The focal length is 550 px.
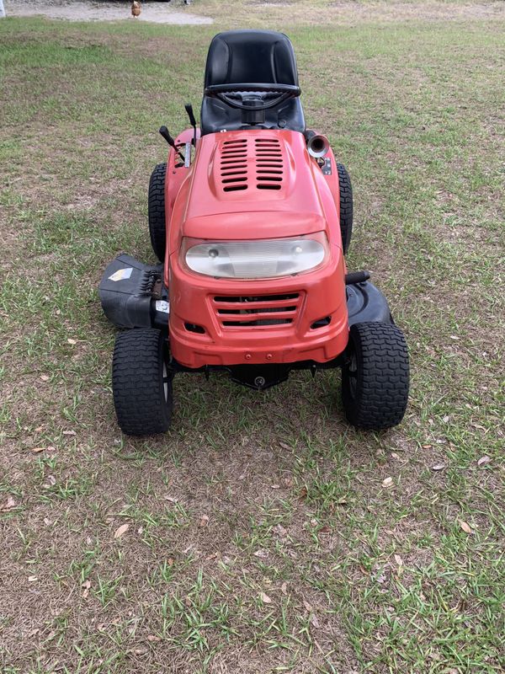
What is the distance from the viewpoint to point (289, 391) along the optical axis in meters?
3.04

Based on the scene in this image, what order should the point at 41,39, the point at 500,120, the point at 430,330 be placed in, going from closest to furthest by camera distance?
1. the point at 430,330
2. the point at 500,120
3. the point at 41,39

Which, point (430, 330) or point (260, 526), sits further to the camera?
point (430, 330)

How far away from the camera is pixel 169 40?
1127cm

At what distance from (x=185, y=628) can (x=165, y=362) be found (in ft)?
3.93

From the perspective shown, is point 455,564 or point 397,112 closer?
point 455,564

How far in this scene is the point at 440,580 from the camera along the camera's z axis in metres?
2.16

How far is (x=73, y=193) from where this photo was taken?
520 centimetres

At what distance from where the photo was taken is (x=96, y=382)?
10.2ft

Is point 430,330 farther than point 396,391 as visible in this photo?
Yes

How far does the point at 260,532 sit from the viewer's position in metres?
2.34

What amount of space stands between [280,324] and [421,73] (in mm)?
8433

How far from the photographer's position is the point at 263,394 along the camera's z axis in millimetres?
3029

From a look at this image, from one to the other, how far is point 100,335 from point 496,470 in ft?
7.66

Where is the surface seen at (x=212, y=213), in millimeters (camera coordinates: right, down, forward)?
(-163, -503, 2252)

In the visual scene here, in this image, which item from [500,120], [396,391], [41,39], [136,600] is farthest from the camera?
[41,39]

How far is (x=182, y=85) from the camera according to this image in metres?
8.36

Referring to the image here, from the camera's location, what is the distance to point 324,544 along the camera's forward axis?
7.53 ft

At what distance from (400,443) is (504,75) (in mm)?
8370

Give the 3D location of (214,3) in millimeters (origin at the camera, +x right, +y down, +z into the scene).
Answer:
(-1193, -10369, 17203)

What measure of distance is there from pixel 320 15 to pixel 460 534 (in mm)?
16020

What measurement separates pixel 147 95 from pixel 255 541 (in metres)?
7.27

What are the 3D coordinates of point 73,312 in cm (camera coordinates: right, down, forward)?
(-117, -16, 362)
